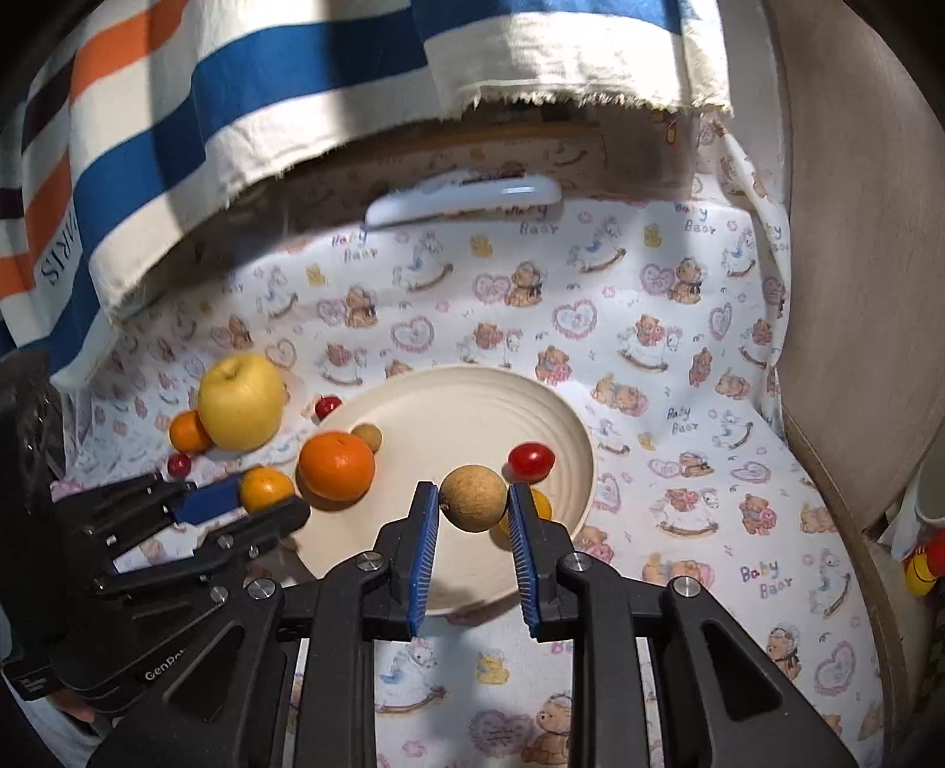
The small red fruit near <530, 459>: how wide?
A. 2.7 cm
B. 1.6 cm
C. 4.6 cm
D. 1.0 cm
A
